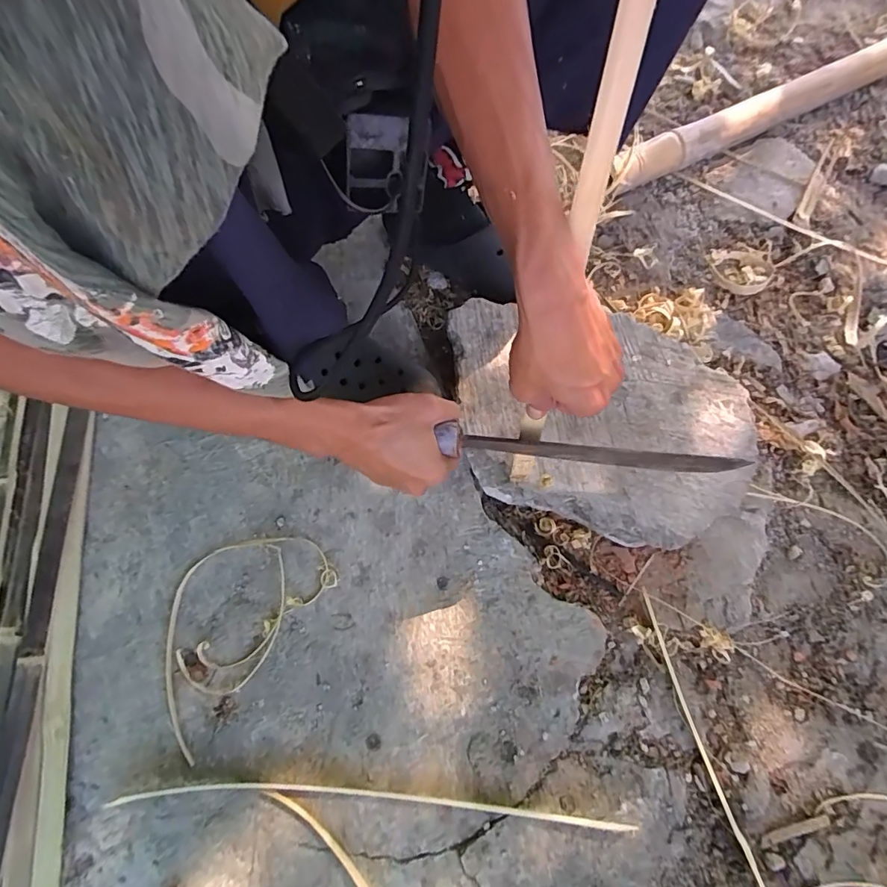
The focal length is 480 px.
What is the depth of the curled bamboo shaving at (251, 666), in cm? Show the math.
Endpoints: (320, 548), (173, 734)
Real span ≈ 25.6 cm
Span in pixels = √((320 - 173)² + (734 - 548)²) = 237 px
Depth = focal length × real span / span in pixels = 480 × 25.6 / 237 = 51.8 cm
